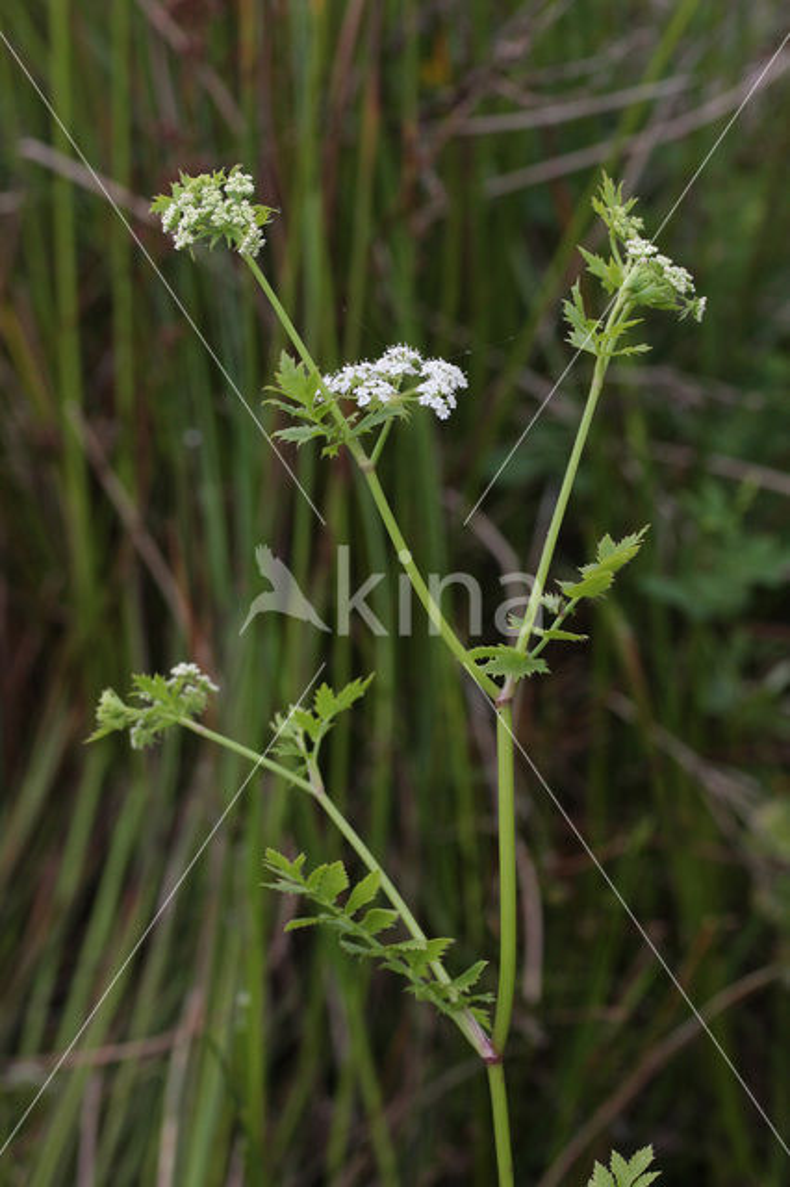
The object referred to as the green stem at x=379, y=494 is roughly 14 centimeters long.
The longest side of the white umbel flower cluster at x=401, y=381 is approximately 4 centimeters.
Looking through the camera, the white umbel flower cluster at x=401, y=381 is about 55 centimeters away.
